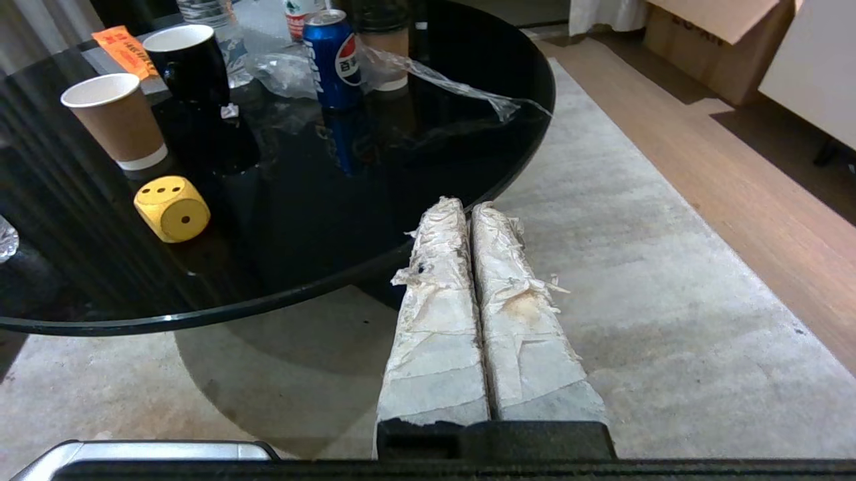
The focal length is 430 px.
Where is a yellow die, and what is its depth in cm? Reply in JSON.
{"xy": [170, 206], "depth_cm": 40.2}
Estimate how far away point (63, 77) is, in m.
0.741
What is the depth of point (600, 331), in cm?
82.1
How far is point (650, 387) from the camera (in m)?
0.737
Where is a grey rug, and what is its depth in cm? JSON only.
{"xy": [720, 383], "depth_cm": 73.7}
